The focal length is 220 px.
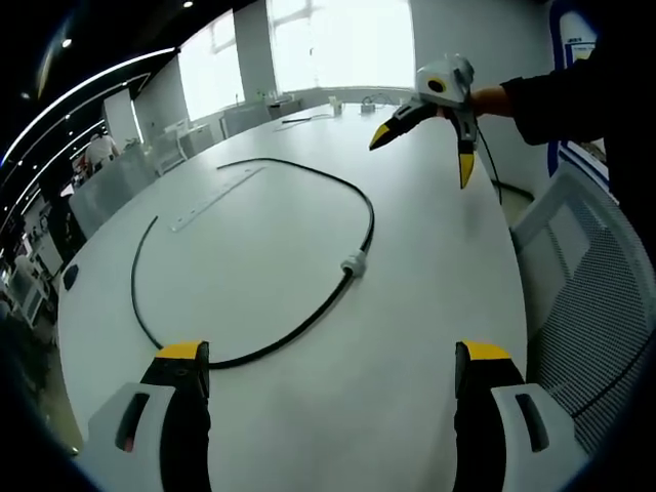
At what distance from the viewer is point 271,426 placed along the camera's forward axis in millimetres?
130

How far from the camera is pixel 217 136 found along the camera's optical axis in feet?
9.395

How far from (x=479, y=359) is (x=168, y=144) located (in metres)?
3.587

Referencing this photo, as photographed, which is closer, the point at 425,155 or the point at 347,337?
the point at 347,337

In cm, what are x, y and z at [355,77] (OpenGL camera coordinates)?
(25.8, 192.7, -187.3)

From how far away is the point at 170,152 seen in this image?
2275 millimetres

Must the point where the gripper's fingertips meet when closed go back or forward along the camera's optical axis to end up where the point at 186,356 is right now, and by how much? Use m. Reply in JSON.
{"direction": "back", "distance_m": 0.039}

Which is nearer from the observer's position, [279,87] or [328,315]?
[328,315]

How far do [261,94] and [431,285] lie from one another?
3.236 metres

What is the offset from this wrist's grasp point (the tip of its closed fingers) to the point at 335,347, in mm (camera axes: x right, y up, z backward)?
(0, -32, -69)

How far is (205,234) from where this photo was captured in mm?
333

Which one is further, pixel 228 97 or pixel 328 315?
pixel 228 97

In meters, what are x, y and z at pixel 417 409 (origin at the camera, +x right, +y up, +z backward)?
(0.070, -0.132, -0.132)

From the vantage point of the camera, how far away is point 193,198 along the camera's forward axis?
1.496 ft

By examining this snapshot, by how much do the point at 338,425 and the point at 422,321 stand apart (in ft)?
0.414

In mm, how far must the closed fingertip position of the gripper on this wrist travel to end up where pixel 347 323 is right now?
88

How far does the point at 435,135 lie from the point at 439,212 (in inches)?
22.84

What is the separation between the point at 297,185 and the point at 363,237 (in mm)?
208

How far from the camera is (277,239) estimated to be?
304 mm

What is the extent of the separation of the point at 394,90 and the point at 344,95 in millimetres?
581

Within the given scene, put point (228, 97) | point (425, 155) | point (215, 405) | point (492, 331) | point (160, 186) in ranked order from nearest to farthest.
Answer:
point (215, 405) → point (492, 331) → point (425, 155) → point (160, 186) → point (228, 97)

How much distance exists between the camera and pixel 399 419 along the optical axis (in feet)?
0.423

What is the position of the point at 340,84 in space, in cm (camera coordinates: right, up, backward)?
(10.0, 191.0, -199.8)

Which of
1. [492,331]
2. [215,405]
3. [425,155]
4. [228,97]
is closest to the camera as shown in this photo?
[215,405]

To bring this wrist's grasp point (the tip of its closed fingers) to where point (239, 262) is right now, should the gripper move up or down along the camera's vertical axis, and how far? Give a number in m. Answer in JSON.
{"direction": "up", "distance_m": 0.039}

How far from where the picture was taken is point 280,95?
228.4cm

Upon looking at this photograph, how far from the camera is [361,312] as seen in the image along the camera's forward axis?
0.209 metres
